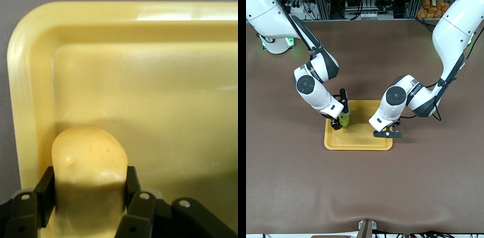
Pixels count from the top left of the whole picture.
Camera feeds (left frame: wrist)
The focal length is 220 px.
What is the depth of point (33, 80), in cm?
16.7
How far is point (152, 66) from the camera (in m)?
0.187
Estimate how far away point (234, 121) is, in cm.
20.2
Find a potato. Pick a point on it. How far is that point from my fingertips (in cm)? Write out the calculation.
Where the fingertips would meet: pixel (91, 187), depth ≈ 16.4 cm
Potato: pixel (89, 161), depth ≈ 12.6 cm
Ahead = object depth - fingertip depth = 12.6 - 16.4 = -3.8 cm
Right of the fingertips ≈ 0.1 cm
Down from the fingertips ≈ -3.0 cm
Total distance = sqrt(ahead^2 + right^2 + down^2) = sqrt((-3.8)^2 + 0.1^2 + (-3.0)^2) = 4.8 cm
